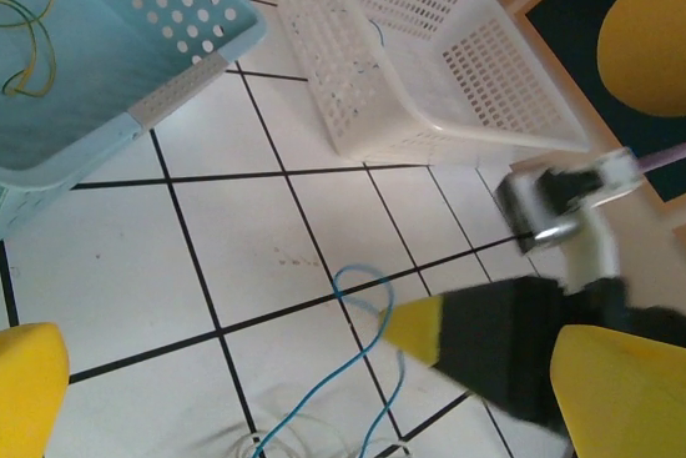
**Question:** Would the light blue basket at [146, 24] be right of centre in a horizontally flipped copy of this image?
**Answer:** yes

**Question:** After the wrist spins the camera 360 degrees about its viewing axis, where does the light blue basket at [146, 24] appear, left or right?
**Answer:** left

